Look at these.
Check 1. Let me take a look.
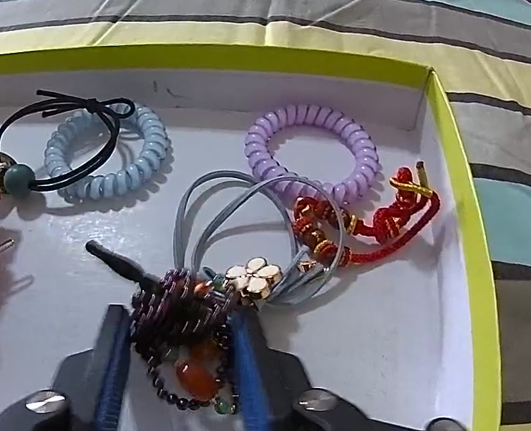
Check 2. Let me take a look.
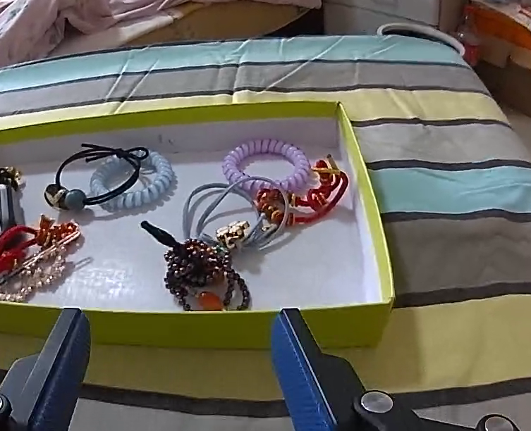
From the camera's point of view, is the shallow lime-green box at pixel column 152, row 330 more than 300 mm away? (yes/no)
No.
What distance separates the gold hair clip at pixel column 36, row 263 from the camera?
Around 210 mm.
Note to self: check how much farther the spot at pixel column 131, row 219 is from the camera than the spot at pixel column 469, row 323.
Around 54 mm.
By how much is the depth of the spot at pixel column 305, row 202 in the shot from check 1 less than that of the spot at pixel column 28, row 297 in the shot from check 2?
49 mm.
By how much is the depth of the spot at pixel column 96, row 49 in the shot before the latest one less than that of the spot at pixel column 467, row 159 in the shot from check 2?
104 mm.
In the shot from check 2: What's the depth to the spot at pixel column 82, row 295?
Around 201 mm.
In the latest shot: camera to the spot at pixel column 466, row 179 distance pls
Around 259 mm.
